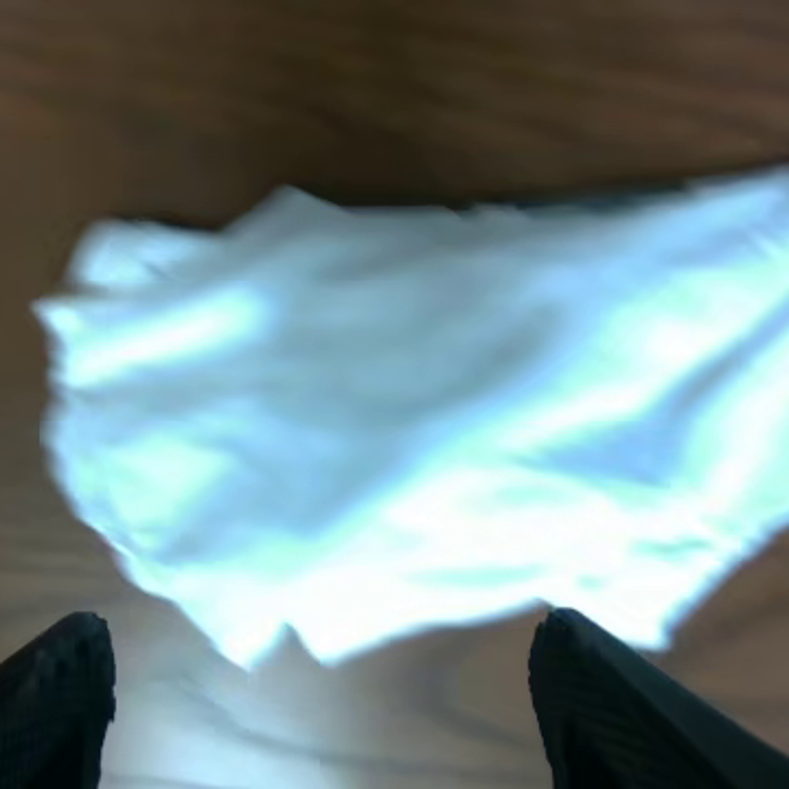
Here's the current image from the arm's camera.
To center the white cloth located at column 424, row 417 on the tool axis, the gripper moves 3.7 cm right and 5.2 cm down.
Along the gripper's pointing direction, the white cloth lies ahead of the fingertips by 16.5 cm.
